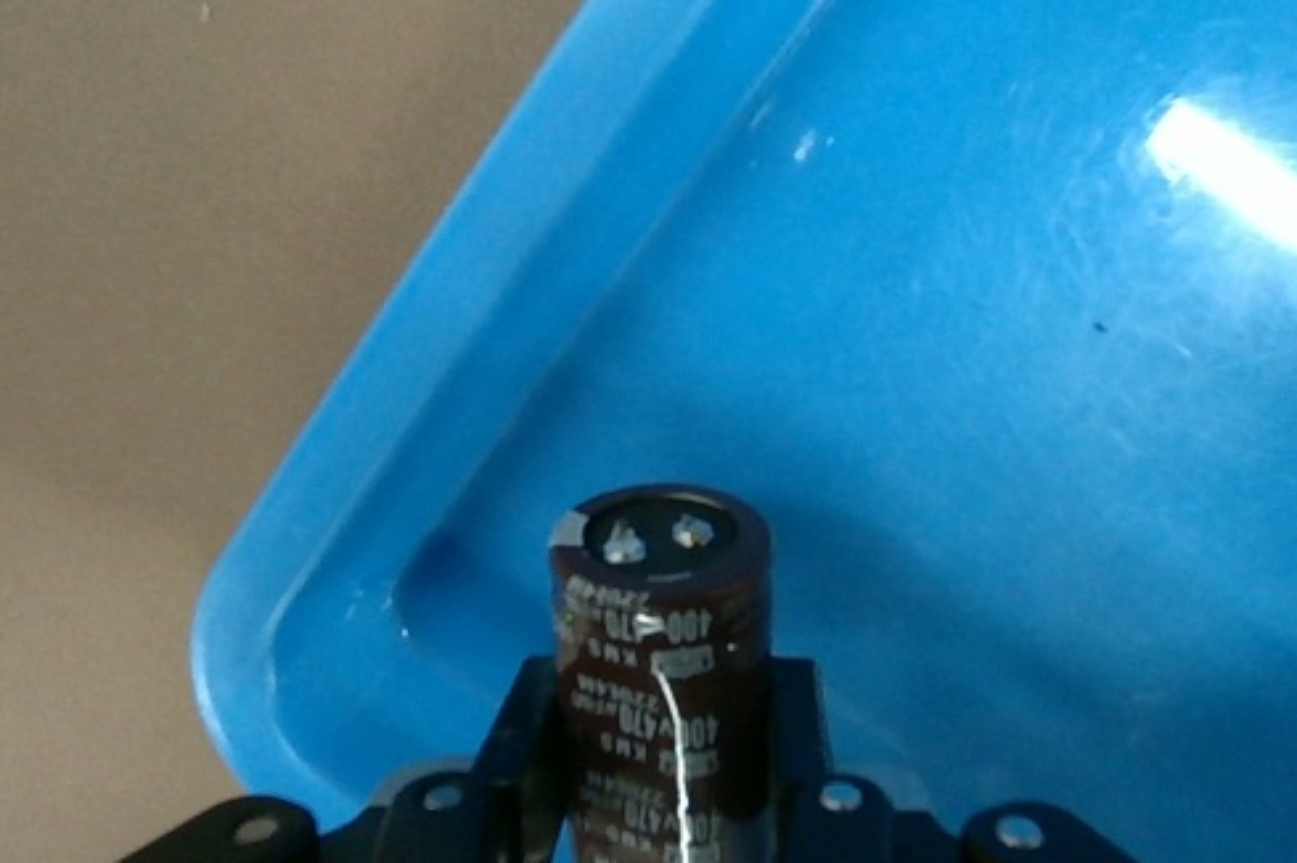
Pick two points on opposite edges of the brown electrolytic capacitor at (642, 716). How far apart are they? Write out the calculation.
Real size: about 2.8 cm
Endpoints: (565, 716), (768, 716)
Size in the image = 768 - 565 = 203 px
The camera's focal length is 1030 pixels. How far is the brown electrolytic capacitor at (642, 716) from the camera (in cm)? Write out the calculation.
Distance = focal length * real size / size in the image = 1030 * 2.8 / 203 = 14.2 cm
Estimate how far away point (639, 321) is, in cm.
17.2
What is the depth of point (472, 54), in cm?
16.6
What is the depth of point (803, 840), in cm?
10.9
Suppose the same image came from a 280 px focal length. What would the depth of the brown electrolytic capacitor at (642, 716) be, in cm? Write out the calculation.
Distance = focal length * real size / size in the image = 280 * 2.8 / 203 = 3.9 cm
